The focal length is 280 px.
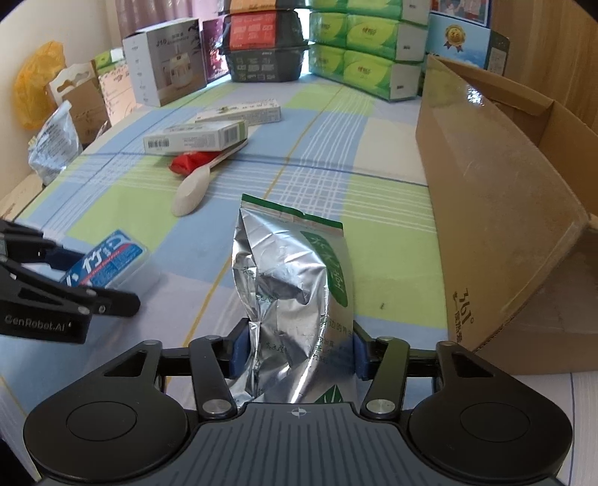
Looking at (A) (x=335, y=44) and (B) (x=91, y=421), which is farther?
(A) (x=335, y=44)

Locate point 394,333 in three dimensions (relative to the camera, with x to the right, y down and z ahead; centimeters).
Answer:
(6.2, 4.8, 16.9)

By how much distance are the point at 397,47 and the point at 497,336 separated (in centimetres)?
47.2

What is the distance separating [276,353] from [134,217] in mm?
227

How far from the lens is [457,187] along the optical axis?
0.179 metres

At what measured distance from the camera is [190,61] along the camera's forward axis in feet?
1.498

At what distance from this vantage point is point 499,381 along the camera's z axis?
0.185 ft

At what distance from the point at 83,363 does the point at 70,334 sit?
78 millimetres

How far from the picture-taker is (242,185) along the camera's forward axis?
27.6 cm

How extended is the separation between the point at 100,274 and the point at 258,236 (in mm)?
121

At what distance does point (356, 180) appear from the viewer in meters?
0.279

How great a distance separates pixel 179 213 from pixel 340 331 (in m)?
0.201

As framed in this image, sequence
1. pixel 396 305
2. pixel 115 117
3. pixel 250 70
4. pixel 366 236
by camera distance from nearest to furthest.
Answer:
pixel 396 305
pixel 366 236
pixel 250 70
pixel 115 117

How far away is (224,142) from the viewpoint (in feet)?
0.926

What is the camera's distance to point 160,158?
33.0 cm

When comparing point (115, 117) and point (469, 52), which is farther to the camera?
point (115, 117)

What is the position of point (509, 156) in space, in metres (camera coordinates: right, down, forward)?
(0.101, -0.050, 0.100)

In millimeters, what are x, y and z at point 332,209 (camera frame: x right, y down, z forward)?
(31, -45, 250)

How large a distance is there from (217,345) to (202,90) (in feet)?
2.016

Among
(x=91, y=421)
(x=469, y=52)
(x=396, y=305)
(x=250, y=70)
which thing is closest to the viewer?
(x=91, y=421)

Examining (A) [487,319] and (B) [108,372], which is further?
(A) [487,319]

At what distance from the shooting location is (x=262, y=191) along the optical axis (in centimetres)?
26.8

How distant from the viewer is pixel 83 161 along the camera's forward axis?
1.170 ft
